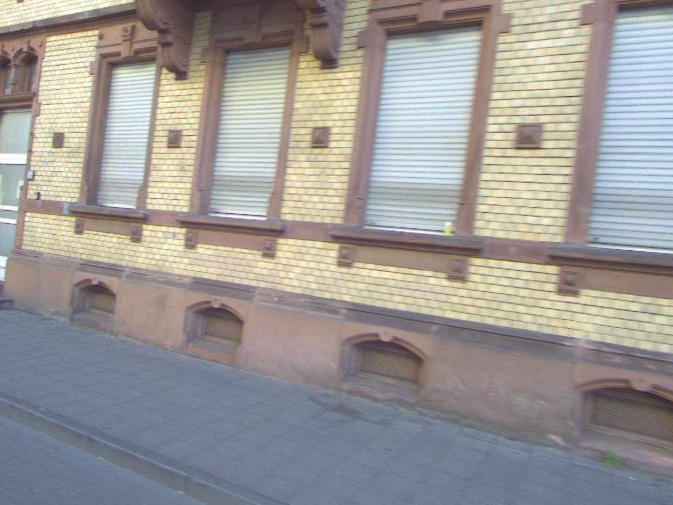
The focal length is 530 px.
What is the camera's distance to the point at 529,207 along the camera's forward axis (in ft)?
17.0

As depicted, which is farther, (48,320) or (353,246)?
(48,320)

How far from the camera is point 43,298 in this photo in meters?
7.88

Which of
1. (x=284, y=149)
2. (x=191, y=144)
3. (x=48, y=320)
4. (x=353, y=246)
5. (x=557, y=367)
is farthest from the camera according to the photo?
(x=48, y=320)

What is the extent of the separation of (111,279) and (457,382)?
492cm

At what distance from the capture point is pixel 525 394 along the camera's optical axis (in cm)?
496

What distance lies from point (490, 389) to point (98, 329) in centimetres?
537

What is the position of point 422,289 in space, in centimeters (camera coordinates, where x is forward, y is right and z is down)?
(555, 87, 37)

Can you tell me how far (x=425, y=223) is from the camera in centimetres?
575

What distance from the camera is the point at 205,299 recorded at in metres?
6.53

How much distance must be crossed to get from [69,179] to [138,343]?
2.87 m

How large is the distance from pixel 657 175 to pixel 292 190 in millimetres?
3572

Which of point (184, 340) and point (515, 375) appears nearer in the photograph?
point (515, 375)

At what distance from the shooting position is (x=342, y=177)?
19.7ft

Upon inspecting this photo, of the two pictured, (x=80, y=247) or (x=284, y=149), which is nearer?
(x=284, y=149)

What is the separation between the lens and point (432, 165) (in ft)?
19.0

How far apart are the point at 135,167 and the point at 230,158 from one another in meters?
1.71

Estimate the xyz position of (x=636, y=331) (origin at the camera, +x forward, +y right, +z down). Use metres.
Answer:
(4.77, 2.54, 0.65)

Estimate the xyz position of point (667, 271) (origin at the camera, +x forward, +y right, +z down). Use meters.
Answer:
(4.64, 2.71, 0.15)

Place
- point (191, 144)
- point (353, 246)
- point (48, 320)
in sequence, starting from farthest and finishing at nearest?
point (48, 320)
point (191, 144)
point (353, 246)

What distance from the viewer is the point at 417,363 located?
18.4 ft

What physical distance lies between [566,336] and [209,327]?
415 cm

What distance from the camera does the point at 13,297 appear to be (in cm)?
821
